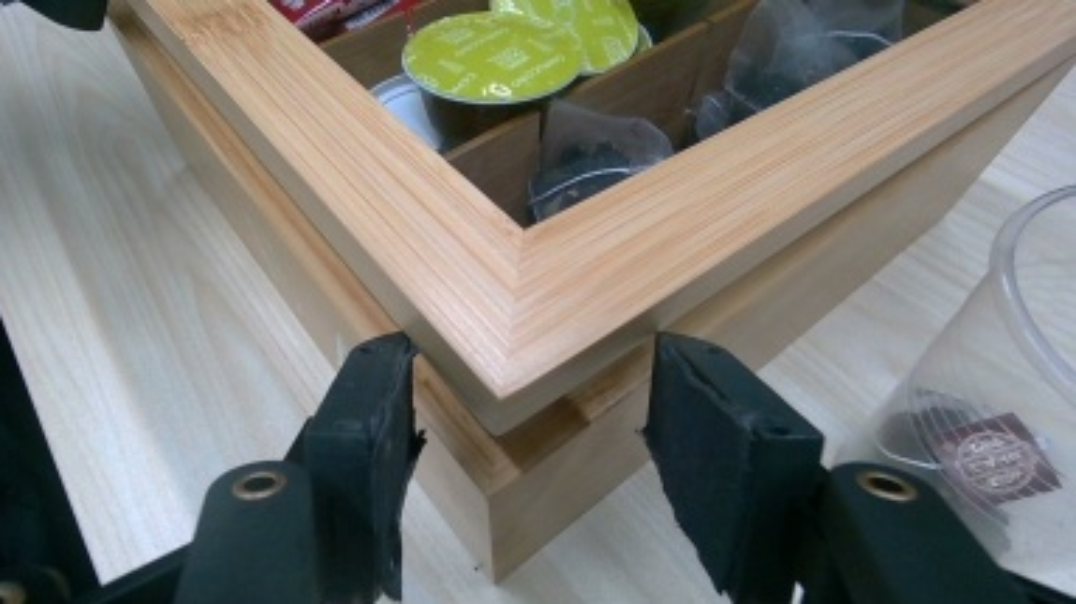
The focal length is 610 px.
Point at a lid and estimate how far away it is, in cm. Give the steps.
Location: (487, 57)
Edge pixels: (403, 57), (580, 57)
Apparent size = 580 - 403 = 177 px
Physical size: about 5.1 cm
Depth = focal length * physical size / apparent size = 610 * 5.1 / 177 = 17.6 cm
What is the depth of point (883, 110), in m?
0.132
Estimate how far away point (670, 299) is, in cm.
9.6
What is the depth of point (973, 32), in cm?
16.0
